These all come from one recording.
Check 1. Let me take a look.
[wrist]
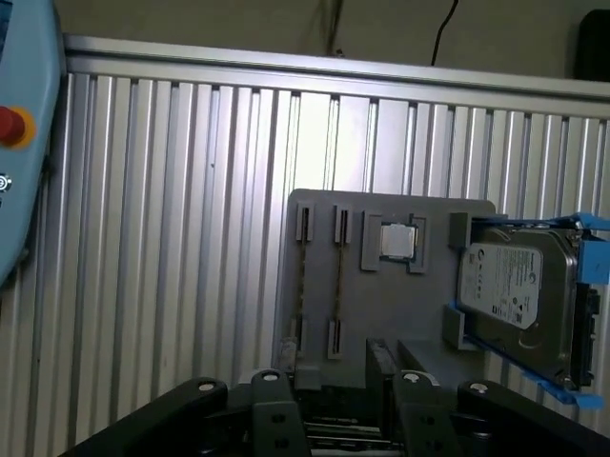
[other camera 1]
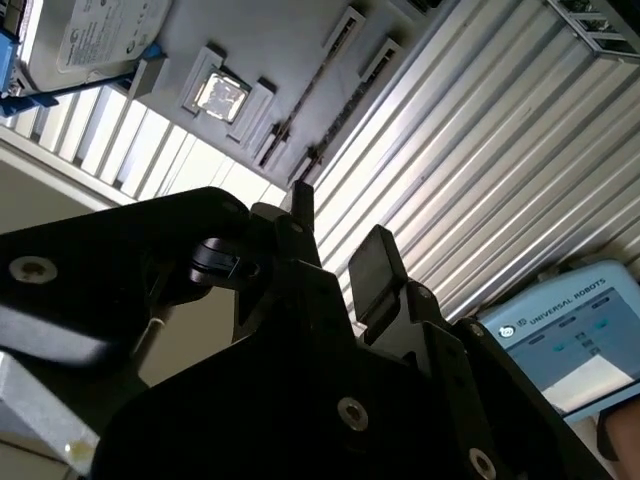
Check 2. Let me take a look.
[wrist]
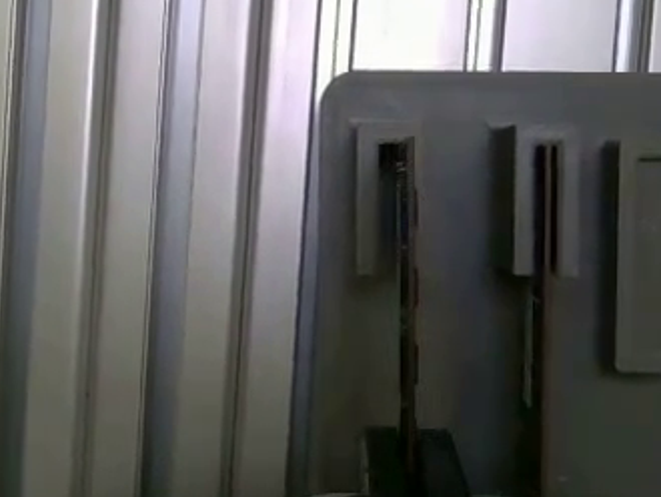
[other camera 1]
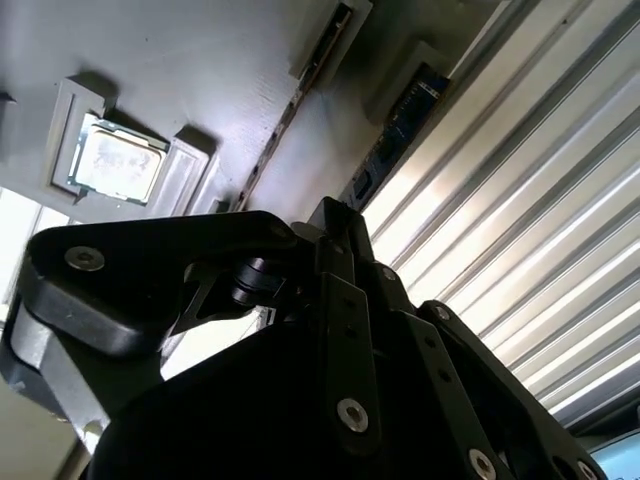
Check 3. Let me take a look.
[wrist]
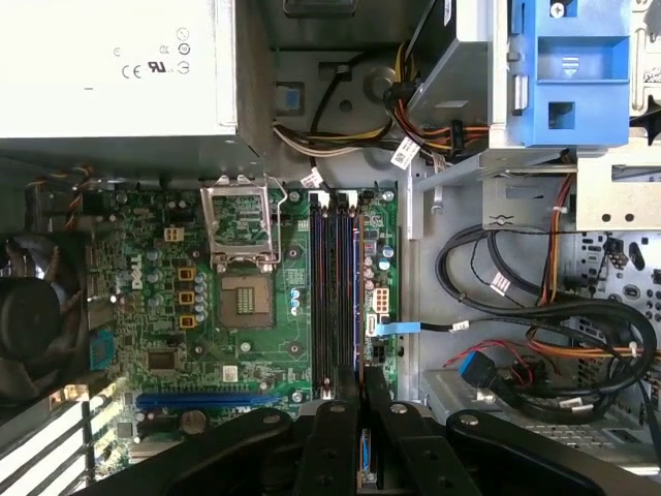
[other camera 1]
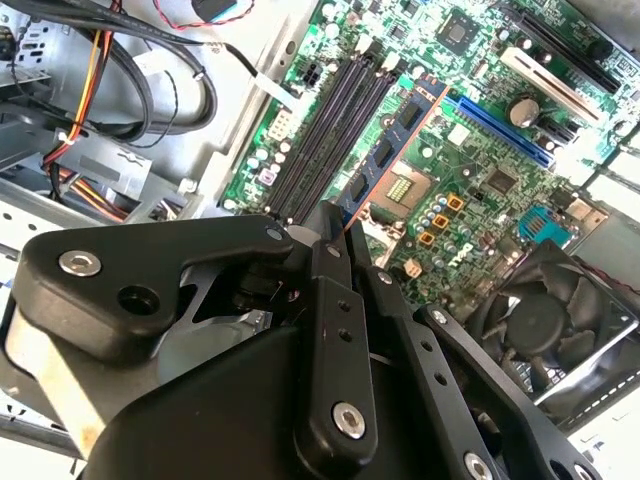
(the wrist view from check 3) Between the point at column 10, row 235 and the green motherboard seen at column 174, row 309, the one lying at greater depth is the green motherboard seen at column 174, row 309.
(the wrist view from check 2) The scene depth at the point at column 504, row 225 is 19.5 cm.
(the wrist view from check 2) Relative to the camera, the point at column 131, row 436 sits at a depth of 21.0 cm.
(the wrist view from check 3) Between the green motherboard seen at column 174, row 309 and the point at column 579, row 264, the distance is 32.3 cm.
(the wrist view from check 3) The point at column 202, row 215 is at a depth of 30.9 cm.
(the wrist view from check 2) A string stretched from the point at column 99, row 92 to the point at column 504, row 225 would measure 10.8 cm.
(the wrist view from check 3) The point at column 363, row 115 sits 31.6 cm from the camera.
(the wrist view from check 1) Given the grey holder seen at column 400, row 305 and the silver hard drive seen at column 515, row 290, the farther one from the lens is the grey holder.
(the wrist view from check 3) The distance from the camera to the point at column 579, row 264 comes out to 32.8 cm.
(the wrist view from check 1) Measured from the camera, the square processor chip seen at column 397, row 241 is 36.2 cm away.
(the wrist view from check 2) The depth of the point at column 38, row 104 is 20.3 cm.
